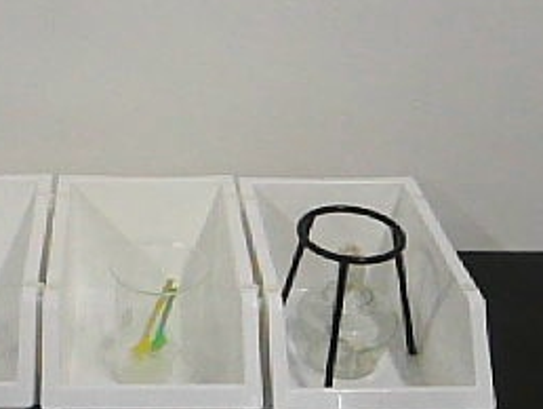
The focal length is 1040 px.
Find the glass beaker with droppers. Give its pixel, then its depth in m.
(150, 289), 0.921 m
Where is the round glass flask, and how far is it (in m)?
(360, 351), 0.839 m
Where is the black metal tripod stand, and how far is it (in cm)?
(304, 230), 90.0 cm
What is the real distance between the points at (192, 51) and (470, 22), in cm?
24.5
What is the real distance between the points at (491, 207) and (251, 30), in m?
0.296
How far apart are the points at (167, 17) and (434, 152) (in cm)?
28.1
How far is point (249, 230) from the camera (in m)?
0.838
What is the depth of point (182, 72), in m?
0.930
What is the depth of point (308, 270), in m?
0.920
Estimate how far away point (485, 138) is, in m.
0.957
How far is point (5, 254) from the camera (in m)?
0.923
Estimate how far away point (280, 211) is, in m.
0.900
